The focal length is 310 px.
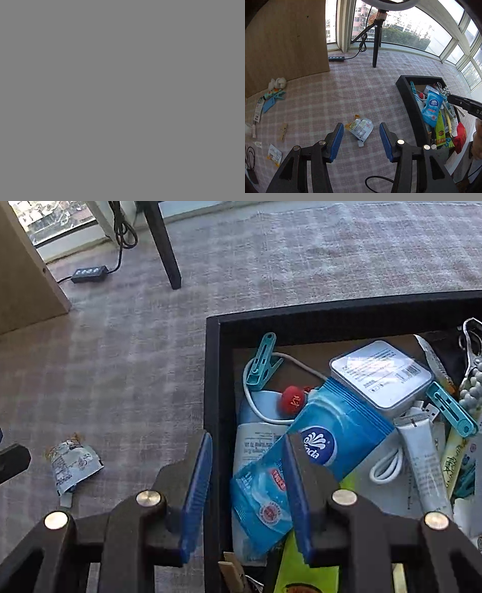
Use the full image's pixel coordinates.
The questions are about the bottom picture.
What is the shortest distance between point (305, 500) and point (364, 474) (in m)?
0.142

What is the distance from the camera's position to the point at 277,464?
21.4 centimetres

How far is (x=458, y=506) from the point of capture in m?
0.171

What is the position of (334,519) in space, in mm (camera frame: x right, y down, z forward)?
(24, 33, 77)

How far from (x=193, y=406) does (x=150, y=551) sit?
23.2cm

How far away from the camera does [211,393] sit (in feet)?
0.814

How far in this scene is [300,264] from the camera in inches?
12.98

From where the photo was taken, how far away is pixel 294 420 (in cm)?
22.2

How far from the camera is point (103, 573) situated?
2.18 inches

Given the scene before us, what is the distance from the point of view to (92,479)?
11.53 inches

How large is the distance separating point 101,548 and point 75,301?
0.416 meters

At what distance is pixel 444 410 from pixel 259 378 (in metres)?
0.149

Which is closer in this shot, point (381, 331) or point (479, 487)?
point (479, 487)

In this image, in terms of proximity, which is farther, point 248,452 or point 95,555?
point 248,452

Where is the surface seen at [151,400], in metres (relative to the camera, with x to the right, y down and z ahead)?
(-0.090, 0.005, 0.310)

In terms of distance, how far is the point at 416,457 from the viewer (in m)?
0.185

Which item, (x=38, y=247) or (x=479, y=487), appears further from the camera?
(x=38, y=247)
